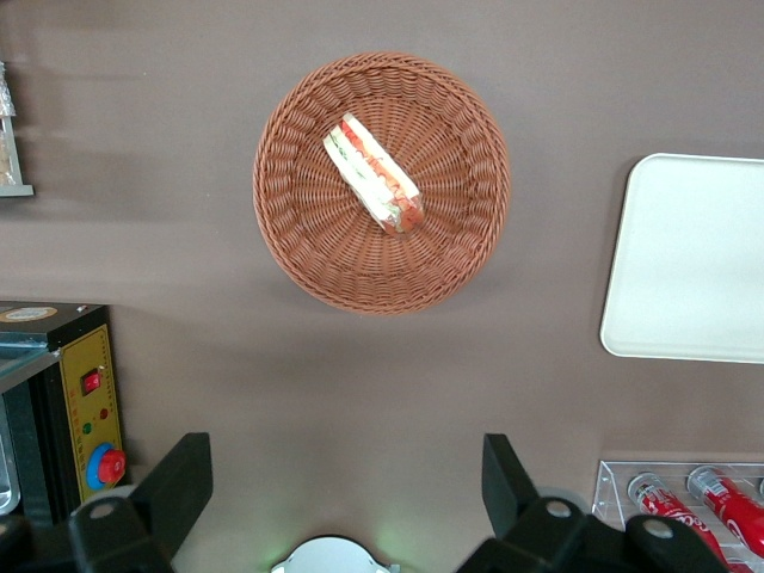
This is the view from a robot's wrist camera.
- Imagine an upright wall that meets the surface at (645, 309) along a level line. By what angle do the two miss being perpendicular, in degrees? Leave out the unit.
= 1
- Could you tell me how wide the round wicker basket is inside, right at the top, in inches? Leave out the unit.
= 10.8
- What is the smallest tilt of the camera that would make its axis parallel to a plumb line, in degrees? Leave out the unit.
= 14
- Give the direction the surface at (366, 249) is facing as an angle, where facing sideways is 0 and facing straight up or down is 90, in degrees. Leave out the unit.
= 89
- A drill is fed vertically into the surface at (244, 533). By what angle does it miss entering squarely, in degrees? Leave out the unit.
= 0
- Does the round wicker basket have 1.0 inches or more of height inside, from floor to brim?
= Yes.
